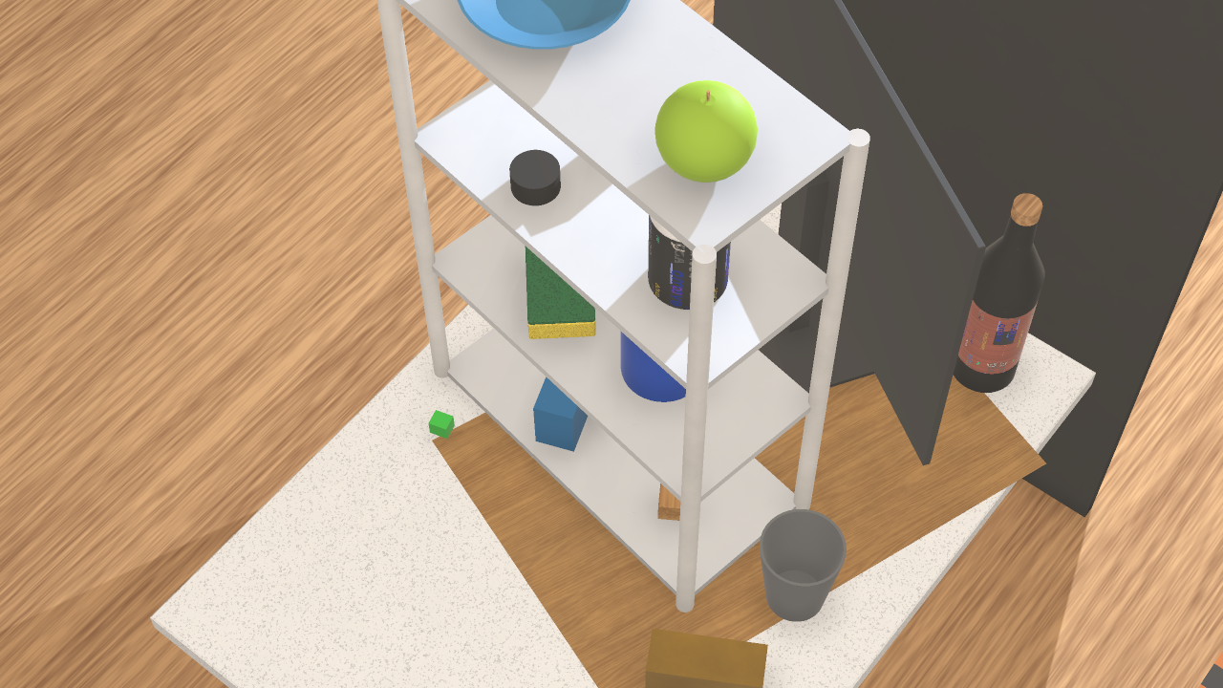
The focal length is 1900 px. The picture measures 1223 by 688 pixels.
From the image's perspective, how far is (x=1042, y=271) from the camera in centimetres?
204.5

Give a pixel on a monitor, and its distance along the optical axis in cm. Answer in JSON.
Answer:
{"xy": [896, 224], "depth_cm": 185.2}

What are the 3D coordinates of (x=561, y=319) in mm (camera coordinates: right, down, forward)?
(-51, -25, 1947)

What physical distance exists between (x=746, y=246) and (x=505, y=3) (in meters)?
0.322

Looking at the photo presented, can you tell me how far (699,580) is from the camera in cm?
204.5

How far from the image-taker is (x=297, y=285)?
9.998 feet

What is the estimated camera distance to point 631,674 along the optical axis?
1.995 meters

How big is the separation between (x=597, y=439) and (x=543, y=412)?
0.090 metres

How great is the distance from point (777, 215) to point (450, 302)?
835 millimetres

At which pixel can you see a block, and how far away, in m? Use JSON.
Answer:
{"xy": [441, 424], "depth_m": 2.145}

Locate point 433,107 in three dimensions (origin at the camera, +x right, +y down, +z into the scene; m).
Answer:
(-0.306, -0.406, 3.257)

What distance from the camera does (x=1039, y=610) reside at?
271.6 cm

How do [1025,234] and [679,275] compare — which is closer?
[679,275]

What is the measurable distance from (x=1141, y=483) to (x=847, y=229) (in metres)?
1.329

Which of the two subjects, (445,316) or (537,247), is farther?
(445,316)

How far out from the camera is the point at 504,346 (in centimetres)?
221.7

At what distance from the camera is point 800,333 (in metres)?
2.224

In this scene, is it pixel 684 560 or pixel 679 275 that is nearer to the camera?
pixel 679 275

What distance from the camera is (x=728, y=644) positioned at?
194.8 cm
